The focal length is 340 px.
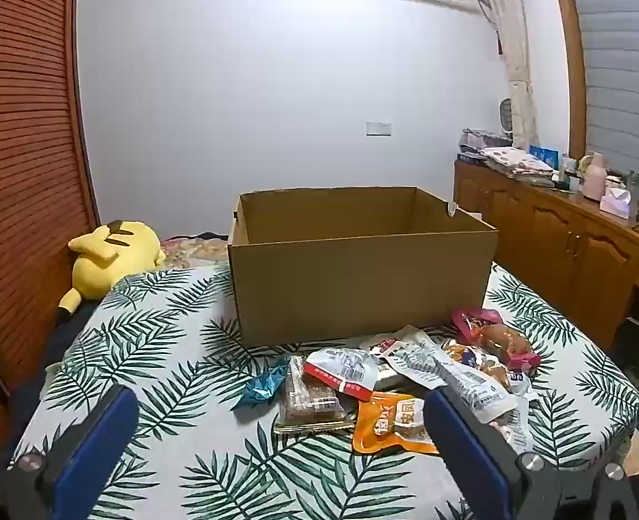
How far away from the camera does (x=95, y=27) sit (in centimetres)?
141.1

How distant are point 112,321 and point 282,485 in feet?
1.09

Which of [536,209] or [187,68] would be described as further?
[187,68]

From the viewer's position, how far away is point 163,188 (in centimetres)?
194.7

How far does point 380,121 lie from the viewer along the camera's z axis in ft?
6.79

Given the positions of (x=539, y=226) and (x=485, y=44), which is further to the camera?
(x=485, y=44)

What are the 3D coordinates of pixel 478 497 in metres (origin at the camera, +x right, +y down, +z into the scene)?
(0.043, 0.058, 0.065)

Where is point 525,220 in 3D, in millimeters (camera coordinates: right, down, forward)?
(1120, -232, 1600)

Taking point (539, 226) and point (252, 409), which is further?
point (539, 226)

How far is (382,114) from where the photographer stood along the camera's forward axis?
2053 mm

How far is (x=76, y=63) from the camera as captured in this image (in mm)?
849

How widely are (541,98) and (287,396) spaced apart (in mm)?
2339

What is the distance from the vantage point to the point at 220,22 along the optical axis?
1619 mm

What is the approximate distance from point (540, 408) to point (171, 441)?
1.138 feet

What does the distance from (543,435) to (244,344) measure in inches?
12.77

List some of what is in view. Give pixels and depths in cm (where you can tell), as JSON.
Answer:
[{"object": "open cardboard box", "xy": [358, 276], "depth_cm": 34.7}, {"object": "clear bar packet", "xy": [310, 402]}, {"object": "blue wrapper", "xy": [263, 385], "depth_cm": 27.9}, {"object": "yellow plush toy", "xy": [113, 260], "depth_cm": 89.1}, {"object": "pink packet", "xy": [500, 338], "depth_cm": 32.7}, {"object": "leaf-print table", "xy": [185, 421], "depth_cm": 25.9}]

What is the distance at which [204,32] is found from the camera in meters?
1.62

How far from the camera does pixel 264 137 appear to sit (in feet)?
6.48
